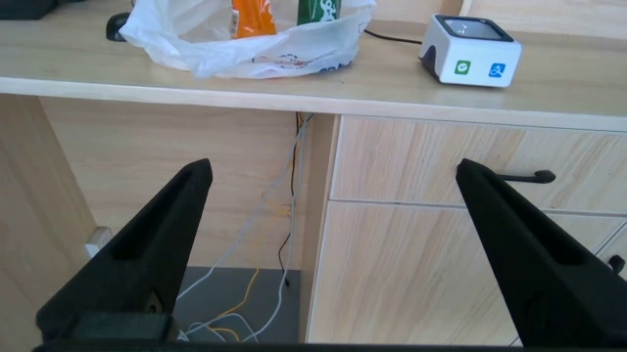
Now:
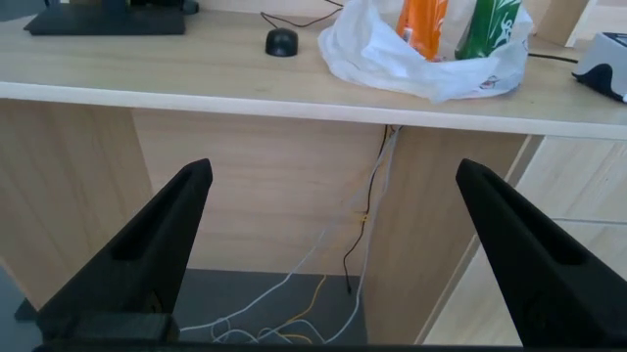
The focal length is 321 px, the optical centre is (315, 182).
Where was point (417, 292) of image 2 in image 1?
[307, 282]
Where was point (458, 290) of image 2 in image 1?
[321, 278]
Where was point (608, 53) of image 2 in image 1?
[435, 35]
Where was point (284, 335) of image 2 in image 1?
[214, 329]
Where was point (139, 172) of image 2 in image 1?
[56, 164]
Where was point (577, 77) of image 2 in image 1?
[421, 60]
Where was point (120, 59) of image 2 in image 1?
out of view
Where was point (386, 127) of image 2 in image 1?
[296, 118]
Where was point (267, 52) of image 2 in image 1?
[108, 37]
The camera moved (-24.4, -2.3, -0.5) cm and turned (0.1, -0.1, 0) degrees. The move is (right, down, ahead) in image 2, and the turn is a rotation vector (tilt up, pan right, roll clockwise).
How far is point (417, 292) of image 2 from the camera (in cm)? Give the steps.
In image 1: (307, 282)
Lens distortion: small
Without the rotation = (307, 282) rotated by (-0.1, 0.1, 0) degrees = (308, 283)
Shift in x = 308 − 417 = -109 px
Pixels from centre = 308 − 315 = -7 px
Depth = (focal length × move right − pixels from centre × move ahead) ÷ shift = (321 × (-24.4) − (-7) × (-0.5)) ÷ (-109) = (-7832.4 − 3.5) ÷ (-109) = -7835.9 ÷ (-109) = 71.9 cm
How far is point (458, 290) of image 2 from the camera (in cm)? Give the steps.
In image 1: (321, 278)
Lens distortion: small
Without the rotation = (321, 278) rotated by (-0.1, 0.1, 0) degrees = (322, 279)
Shift in x = 322 − 458 = -136 px
Pixels from centre = 322 − 315 = 7 px
Depth = (focal length × move right − pixels from centre × move ahead) ÷ shift = (321 × (-24.4) − 7 × (-0.5)) ÷ (-136) = (-7832.4 − (-3.5)) ÷ (-136) = -7828.9 ÷ (-136) = 57.6 cm
